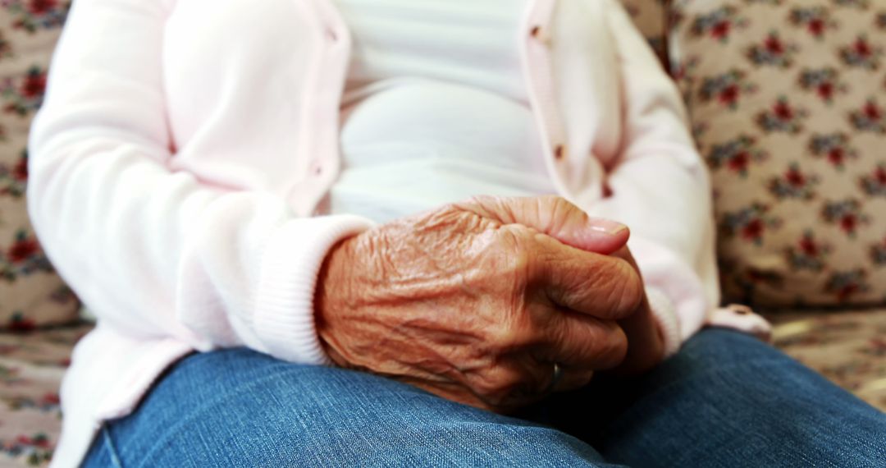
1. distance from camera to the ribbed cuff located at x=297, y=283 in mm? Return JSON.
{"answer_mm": 455}
